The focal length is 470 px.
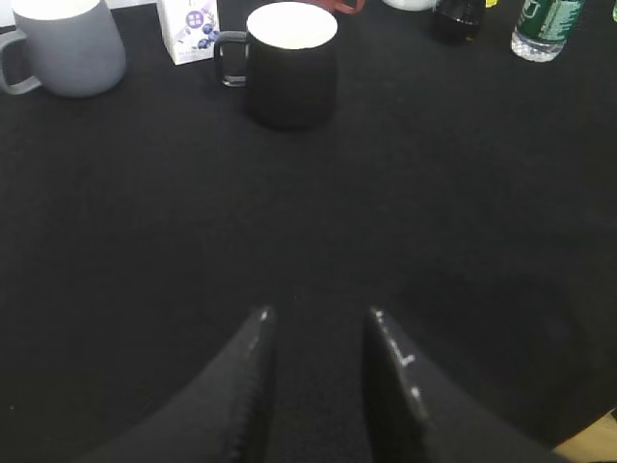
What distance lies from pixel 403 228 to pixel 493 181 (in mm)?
102

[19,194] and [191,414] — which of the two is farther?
[19,194]

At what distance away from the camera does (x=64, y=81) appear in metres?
0.447

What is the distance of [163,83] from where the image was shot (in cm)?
49.3

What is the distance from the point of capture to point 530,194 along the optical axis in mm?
406

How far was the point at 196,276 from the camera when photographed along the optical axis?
0.336 meters

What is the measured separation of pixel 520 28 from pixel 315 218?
362 mm

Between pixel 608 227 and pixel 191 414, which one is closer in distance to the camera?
pixel 191 414

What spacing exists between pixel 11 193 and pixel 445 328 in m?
0.347

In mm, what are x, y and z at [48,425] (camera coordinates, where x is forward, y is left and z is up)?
(267, 145, -117)

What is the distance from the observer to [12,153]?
0.412m

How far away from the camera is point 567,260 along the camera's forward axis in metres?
0.360

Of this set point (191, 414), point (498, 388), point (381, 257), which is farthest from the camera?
point (381, 257)

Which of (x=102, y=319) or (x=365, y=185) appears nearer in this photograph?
(x=102, y=319)

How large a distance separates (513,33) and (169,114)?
0.406m

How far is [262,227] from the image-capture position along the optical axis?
14.52 inches

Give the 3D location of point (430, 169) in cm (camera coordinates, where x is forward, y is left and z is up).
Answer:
(42.2, -10.8, 4.1)

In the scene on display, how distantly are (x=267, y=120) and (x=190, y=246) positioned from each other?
5.98 inches

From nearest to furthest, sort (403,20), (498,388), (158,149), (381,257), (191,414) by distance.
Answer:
1. (191,414)
2. (498,388)
3. (381,257)
4. (158,149)
5. (403,20)

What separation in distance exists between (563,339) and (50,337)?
0.331 m

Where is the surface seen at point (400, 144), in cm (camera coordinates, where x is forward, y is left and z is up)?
(44.3, -8.6, 6.7)

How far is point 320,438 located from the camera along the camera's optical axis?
0.881 ft

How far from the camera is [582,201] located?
0.403 meters
